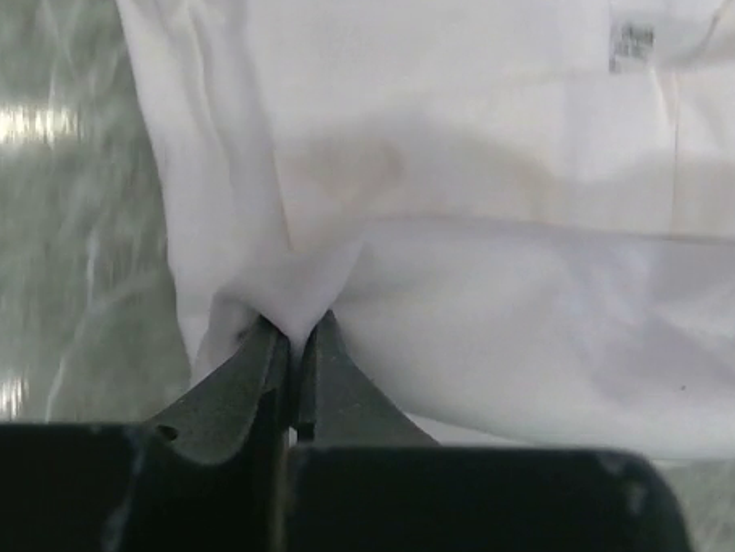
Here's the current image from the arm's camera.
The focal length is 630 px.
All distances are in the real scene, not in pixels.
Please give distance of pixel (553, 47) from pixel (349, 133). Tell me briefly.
10.1 centimetres or so.

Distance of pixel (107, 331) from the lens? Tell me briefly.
Around 23.0 centimetres.

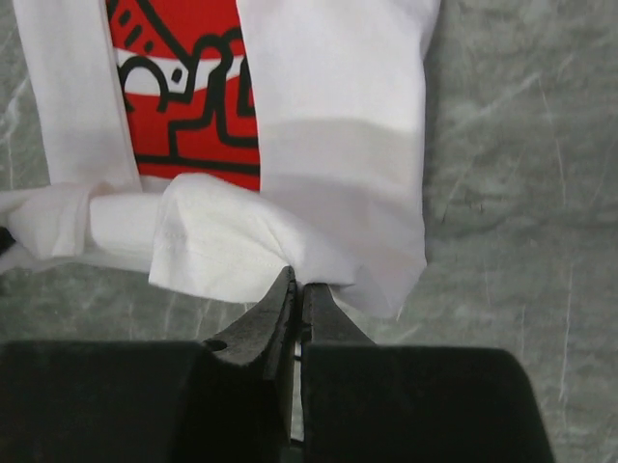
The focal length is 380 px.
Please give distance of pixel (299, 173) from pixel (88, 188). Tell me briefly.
12.1 centimetres or so.

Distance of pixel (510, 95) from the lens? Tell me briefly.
Around 19.1 centimetres.

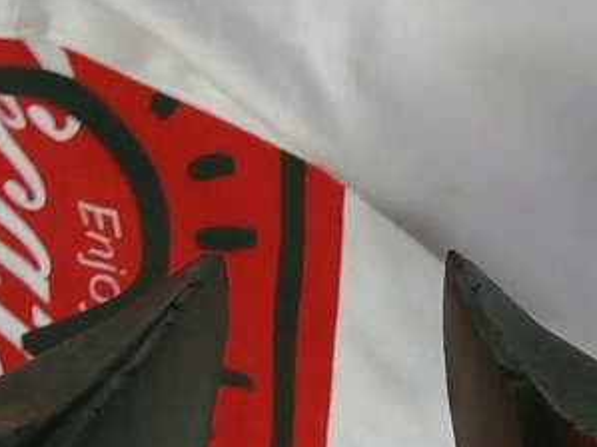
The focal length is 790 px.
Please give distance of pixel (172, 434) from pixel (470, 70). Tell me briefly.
9.8 centimetres or so.

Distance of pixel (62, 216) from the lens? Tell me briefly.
Around 21.6 centimetres.

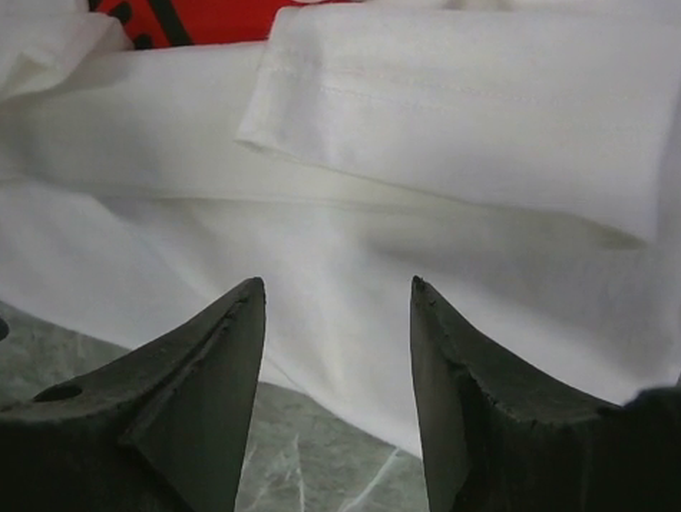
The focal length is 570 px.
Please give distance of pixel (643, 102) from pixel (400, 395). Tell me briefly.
10.9 centimetres or so.

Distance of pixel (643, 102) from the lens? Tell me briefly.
Around 13.1 centimetres.

